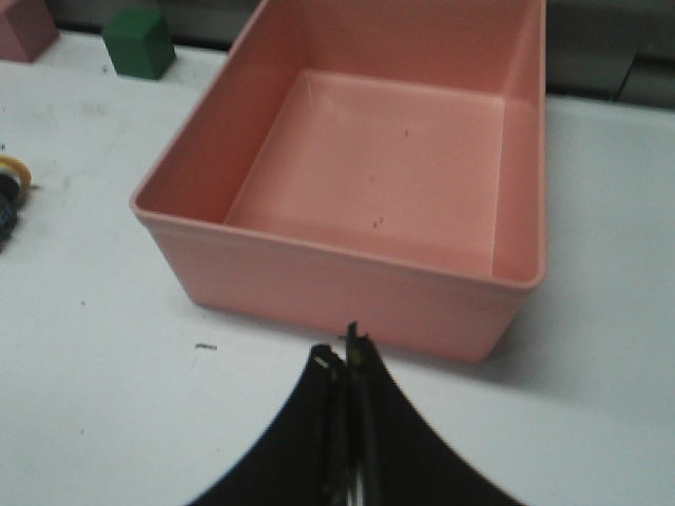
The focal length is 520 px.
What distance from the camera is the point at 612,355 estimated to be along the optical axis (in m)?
0.355

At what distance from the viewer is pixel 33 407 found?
335mm

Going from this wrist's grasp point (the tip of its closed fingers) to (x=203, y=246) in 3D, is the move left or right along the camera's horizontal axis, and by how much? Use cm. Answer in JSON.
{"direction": "left", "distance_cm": 8.2}

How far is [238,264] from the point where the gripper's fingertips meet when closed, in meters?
0.213

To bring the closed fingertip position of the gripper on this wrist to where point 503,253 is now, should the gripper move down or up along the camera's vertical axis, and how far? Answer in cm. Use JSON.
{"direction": "up", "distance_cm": 2.3}

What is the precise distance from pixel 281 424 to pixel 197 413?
27.5cm

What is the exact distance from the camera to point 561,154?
486 mm

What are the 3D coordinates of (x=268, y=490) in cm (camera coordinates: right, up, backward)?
(-0.8, -3.1, -6.4)

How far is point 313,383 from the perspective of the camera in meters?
0.093

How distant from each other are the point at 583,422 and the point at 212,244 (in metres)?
0.253

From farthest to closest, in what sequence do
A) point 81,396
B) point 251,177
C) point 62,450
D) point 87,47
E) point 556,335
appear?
point 87,47, point 251,177, point 556,335, point 81,396, point 62,450

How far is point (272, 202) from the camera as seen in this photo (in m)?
0.446

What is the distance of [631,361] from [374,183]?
0.236 m

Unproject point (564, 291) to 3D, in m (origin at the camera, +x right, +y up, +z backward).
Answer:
(0.172, -0.038, -0.389)

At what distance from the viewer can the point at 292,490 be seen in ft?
0.211

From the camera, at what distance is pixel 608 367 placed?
0.349 m

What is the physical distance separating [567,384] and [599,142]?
0.260m

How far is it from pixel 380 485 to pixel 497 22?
0.492 meters

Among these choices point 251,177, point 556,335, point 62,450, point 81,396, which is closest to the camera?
point 62,450

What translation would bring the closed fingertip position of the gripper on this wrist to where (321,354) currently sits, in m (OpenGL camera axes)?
(-0.006, 0.009, 0.010)

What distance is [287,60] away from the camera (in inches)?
20.52

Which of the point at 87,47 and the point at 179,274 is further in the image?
the point at 87,47

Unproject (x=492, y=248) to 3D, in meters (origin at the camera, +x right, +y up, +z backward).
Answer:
(0.125, -0.006, -0.413)

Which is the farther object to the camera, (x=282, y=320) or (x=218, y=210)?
(x=218, y=210)

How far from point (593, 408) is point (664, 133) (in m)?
0.310

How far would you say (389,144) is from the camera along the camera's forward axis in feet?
1.613
